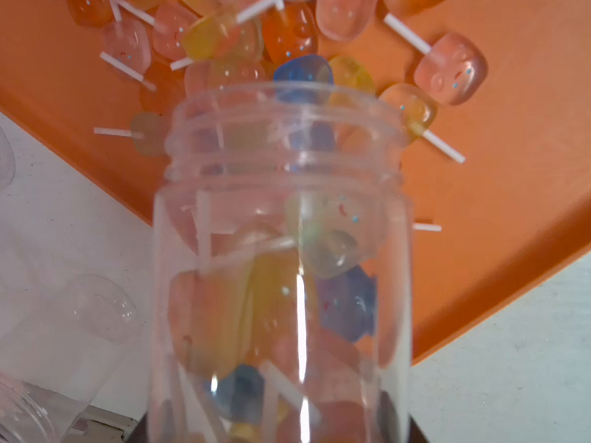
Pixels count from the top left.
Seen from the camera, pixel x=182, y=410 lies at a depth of 6.3 centimetres.
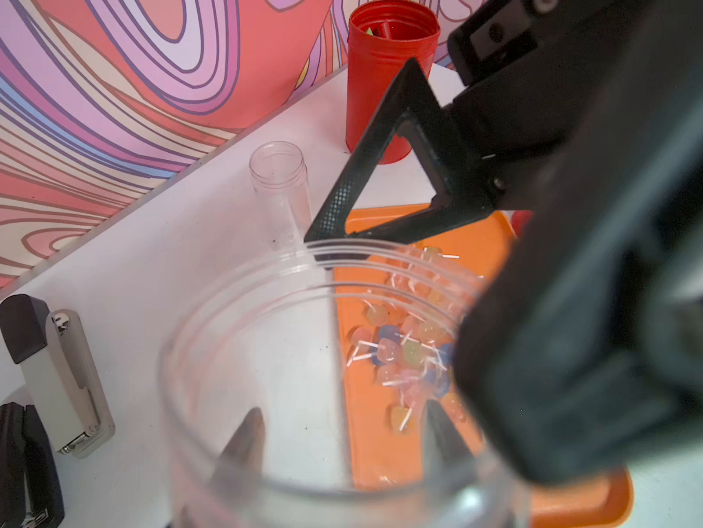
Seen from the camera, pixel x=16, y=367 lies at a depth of 27.6 centimetres.
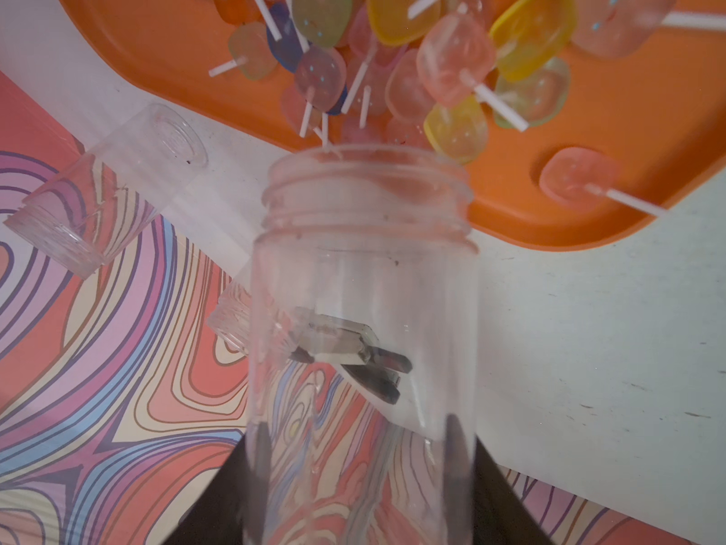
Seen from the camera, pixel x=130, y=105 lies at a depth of 23.3 centimetres.
